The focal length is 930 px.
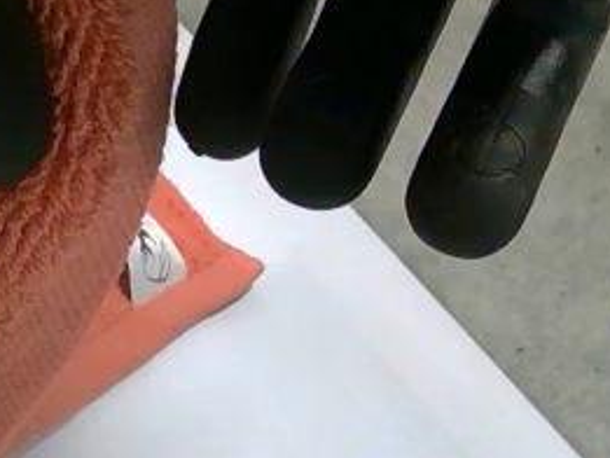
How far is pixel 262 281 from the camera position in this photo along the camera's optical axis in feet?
1.36

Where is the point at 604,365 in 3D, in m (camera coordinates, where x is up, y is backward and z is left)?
(-0.086, -0.609, -0.187)

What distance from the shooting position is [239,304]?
0.38 m

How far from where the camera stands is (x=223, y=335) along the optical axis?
34.6 centimetres

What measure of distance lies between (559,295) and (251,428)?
0.35 m

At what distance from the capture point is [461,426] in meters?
0.48

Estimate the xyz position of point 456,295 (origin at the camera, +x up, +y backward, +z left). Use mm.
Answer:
(-44, -629, -99)

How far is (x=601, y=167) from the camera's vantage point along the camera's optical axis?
0.59 m

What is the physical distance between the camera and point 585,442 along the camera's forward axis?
2.031ft

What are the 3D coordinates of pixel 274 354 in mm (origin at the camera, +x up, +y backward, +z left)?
(-50, -371, 13)

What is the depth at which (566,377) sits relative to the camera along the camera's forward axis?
616 millimetres

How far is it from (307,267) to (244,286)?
9.6 centimetres

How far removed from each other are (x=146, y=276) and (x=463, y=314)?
0.34m

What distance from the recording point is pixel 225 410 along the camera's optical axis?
30.9 centimetres

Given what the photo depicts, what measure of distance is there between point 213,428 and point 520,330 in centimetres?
36.6

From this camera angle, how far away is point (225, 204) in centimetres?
44.8

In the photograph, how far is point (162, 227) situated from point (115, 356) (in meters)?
0.10

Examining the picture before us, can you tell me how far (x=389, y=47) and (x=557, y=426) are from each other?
0.54 m
